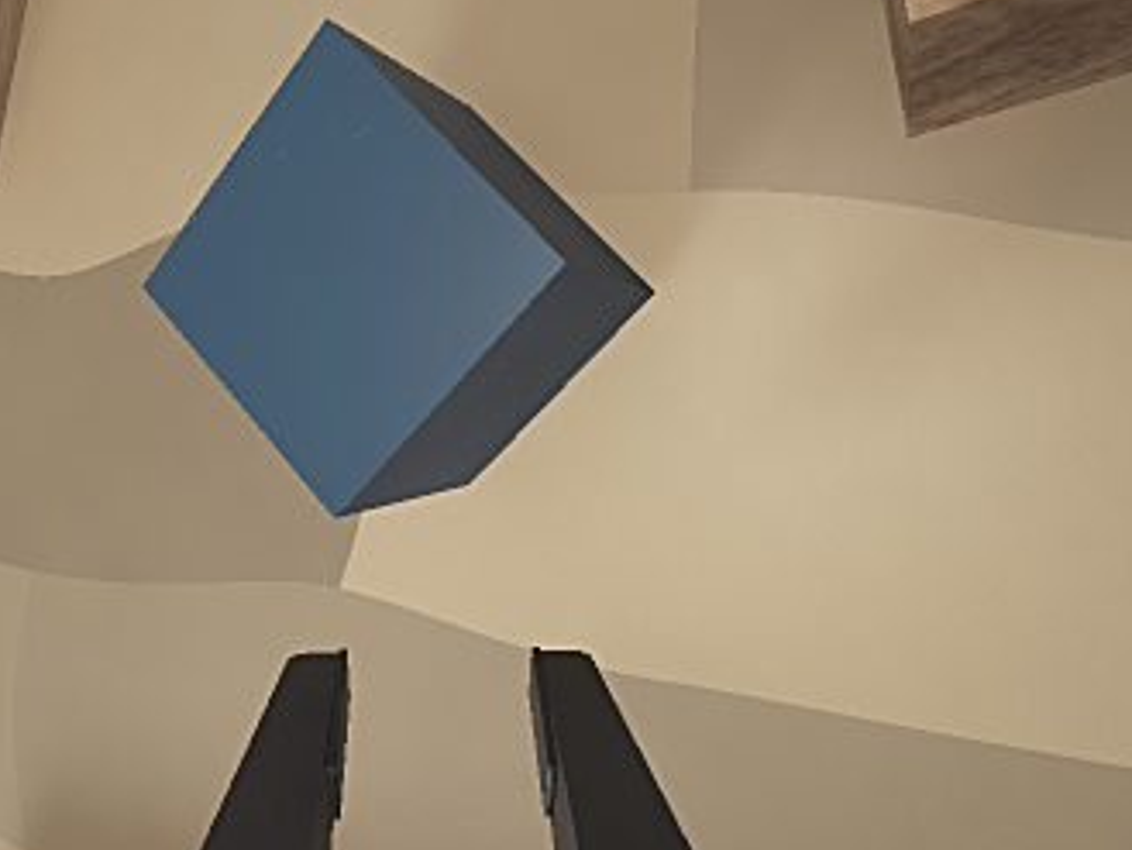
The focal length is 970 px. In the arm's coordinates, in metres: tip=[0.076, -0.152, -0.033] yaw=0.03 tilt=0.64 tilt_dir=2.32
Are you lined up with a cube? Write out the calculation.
Cube: pixel (387, 280)
Going straight down, the gripper lands at: (517, 621)
Offset right in the picture ~ 0.000 m
Offset up in the picture ~ 0.044 m
Picture right, in the arm's axes = (cos(yaw), sin(yaw)) = (cos(0.03), sin(0.03)) = (1.000, 0.030)
Picture up, in the arm's axes = (-sin(yaw), cos(yaw)) = (-0.030, 1.000)
Move = offset right * picture right + offset up * picture up = 0.000 * (1.000, 0.030) + 0.044 * (-0.030, 1.000) = (-0.001, 0.044) m
New position = tip + move = (0.076, -0.152) + (-0.001, 0.044) = (0.075, -0.108) m
Length of the move = sqrt((-0.001)**2 + 0.044**2) = 0.044 m
Lined up (within 0.02 m)? 0.044 >= 0.02, so no
